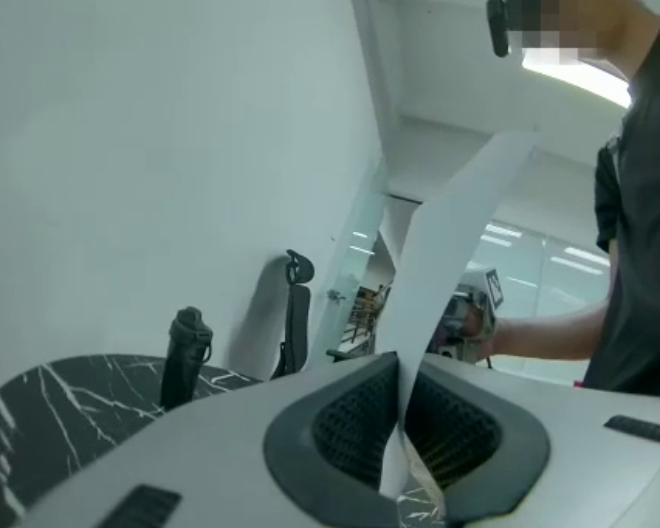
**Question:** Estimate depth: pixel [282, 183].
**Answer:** Approximately 1.15 meters.

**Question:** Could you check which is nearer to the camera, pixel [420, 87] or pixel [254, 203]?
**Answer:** Pixel [254, 203].

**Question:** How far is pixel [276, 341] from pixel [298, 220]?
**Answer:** Approximately 0.76 meters.

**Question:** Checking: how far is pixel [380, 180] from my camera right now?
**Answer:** Approximately 2.40 meters.

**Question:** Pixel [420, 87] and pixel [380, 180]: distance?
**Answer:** Approximately 1.27 meters.

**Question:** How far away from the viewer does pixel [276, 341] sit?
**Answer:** Approximately 1.49 meters.

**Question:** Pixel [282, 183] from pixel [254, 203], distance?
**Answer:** Approximately 0.20 meters.

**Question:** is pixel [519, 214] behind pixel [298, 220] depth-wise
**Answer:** Yes.

